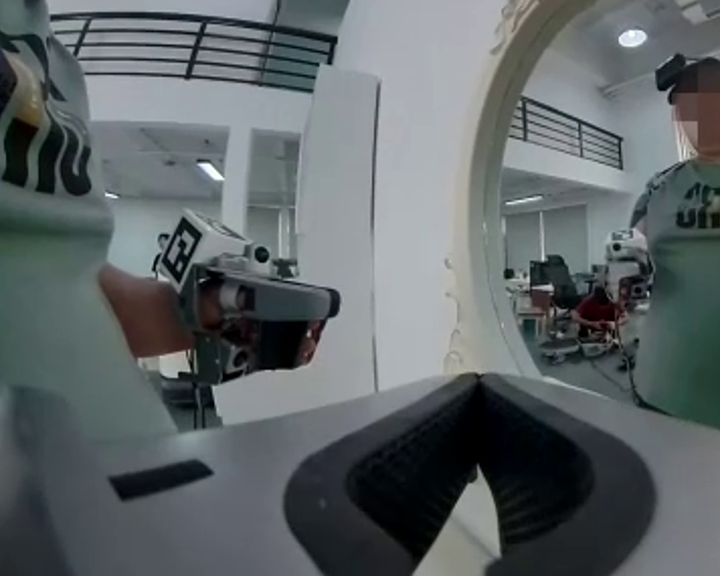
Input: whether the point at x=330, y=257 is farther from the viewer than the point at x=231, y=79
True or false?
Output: False
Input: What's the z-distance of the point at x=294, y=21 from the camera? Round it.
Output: 3.3 metres
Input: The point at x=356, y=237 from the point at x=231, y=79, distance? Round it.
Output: 3.3 metres
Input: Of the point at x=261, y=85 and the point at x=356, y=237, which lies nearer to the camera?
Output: The point at x=356, y=237
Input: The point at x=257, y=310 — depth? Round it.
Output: 0.3 metres
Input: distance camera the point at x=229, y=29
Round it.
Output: 3.1 metres
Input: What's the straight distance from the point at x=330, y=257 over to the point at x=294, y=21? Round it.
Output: 4.0 metres
